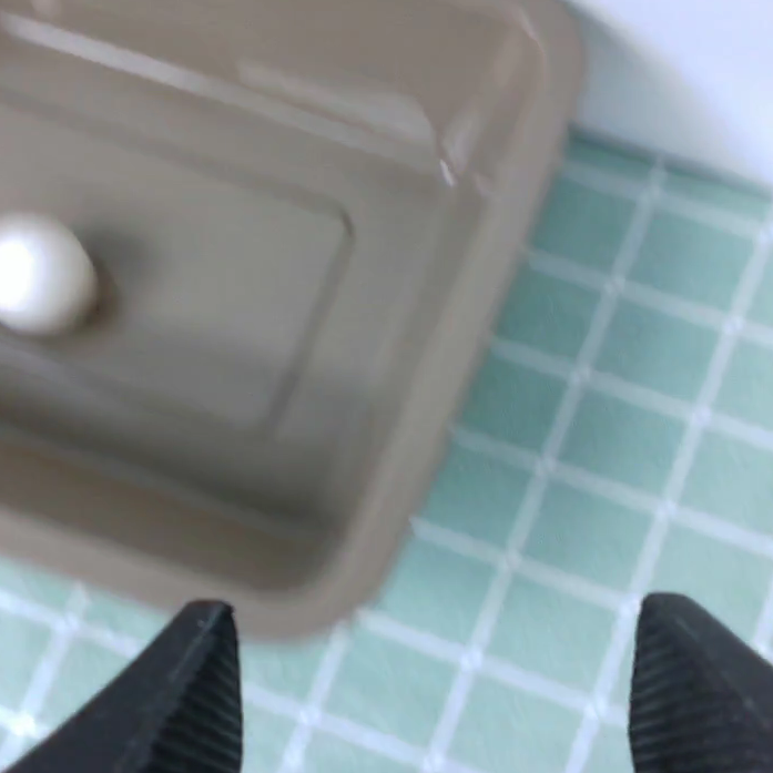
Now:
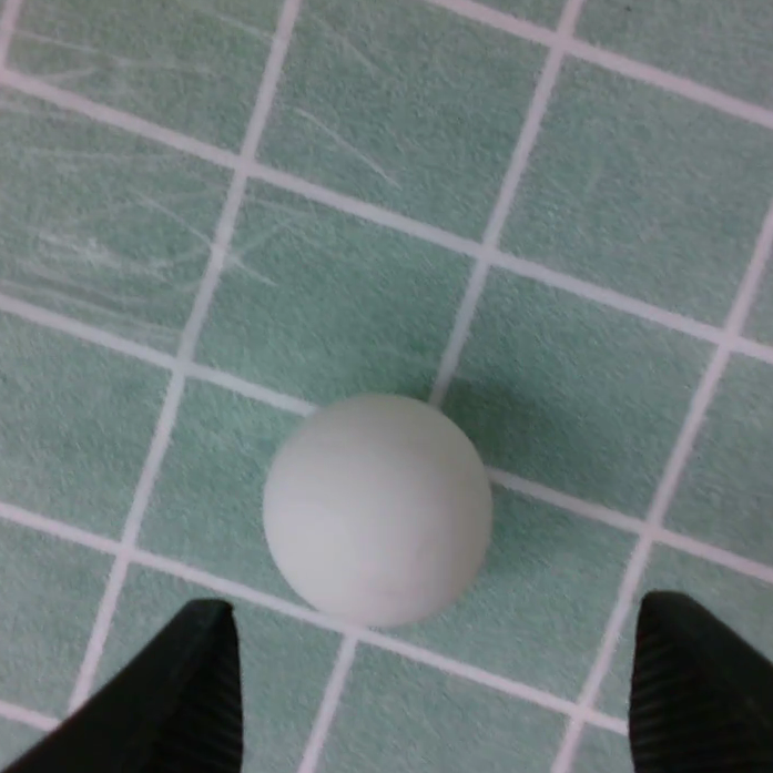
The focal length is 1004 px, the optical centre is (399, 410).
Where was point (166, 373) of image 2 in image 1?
out of view
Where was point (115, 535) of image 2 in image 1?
out of view
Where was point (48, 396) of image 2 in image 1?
out of view
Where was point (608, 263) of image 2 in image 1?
out of view
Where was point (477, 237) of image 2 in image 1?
out of view
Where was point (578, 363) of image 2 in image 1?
out of view
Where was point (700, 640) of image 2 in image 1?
on the gripper
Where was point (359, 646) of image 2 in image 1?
out of view
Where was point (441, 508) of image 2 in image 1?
out of view
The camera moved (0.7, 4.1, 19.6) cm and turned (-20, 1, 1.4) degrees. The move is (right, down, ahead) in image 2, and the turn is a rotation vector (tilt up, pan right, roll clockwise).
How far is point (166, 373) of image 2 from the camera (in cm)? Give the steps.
Same point in image 1: out of view, so can't triangulate
Depth by eye ≈ 19.6 cm
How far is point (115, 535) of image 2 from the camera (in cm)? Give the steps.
Same point in image 1: out of view, so can't triangulate
Depth by eye ≈ 20.2 cm
